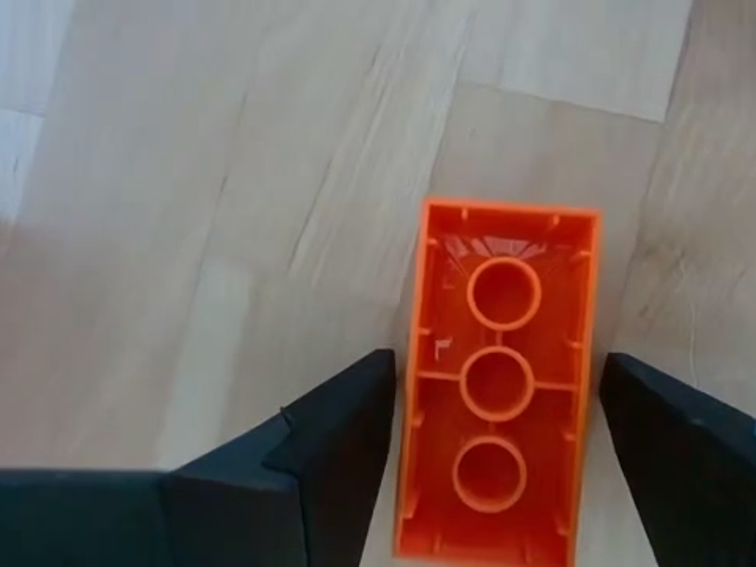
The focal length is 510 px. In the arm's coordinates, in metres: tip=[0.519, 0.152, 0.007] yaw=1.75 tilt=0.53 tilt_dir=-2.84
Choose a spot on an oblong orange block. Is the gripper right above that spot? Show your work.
Oblong orange block: pixel (496, 403)
Where the gripper would land: (502, 377)
Offset right in the image ≈ -0.001 m
Offset up in the image ≈ -0.005 m
Image right, in the arm's axes = (cos(yaw), sin(yaw)) = (cos(1.75), sin(1.75)) = (-0.178, 0.984)
Image up, in the arm's axes = (-sin(yaw), cos(yaw)) = (-0.984, -0.178)
Move = offset right × image right + offset up × image up = -0.001 × (-0.178, 0.984) + (-0.005) × (-0.984, -0.178) = (0.005, 0.000) m
Target = tip + move = (0.519, 0.152) + (0.005, 0.000) = (0.524, 0.152) m
Distance to move = √(0.005² + 0.000²) = 0.005 m
Lined up (within 0.02 m)? 0.005 < 0.02, so yes
